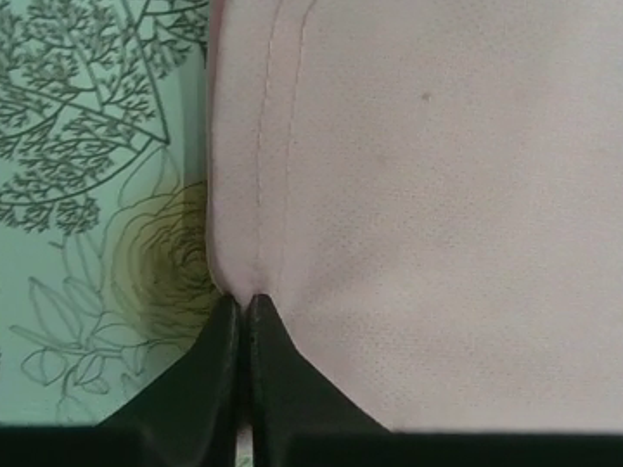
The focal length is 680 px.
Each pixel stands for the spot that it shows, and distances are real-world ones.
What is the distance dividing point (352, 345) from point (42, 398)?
0.237ft

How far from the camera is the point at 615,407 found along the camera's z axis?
0.174 m

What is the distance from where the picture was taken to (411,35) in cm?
13.8

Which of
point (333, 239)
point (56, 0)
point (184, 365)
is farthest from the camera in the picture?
point (333, 239)

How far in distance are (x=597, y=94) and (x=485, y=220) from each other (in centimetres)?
3.5

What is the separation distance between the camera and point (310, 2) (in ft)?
0.436

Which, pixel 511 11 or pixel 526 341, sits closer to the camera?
pixel 511 11

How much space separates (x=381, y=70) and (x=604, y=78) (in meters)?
0.048

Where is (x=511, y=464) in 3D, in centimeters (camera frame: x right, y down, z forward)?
(1.0, 1.1, 3.4)

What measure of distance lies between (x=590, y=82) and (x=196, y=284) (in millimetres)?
94

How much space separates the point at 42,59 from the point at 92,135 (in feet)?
0.058

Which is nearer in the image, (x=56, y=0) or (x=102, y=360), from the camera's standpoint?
(x=56, y=0)

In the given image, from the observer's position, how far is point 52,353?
0.488 ft

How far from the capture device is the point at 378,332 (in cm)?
15.6

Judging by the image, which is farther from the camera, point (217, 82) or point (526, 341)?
point (526, 341)

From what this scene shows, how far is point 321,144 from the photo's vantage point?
142 millimetres

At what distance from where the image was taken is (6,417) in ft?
0.498

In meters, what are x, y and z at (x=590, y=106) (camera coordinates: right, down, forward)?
(0.059, -0.027, 0.148)

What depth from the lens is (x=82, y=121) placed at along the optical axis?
134 mm

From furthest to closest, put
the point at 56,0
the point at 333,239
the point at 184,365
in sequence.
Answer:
the point at 333,239
the point at 56,0
the point at 184,365

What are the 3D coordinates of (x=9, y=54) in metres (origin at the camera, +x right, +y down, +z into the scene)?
(-0.059, -0.035, 0.127)

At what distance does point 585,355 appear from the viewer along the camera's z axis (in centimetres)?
16.8

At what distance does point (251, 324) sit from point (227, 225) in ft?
0.086
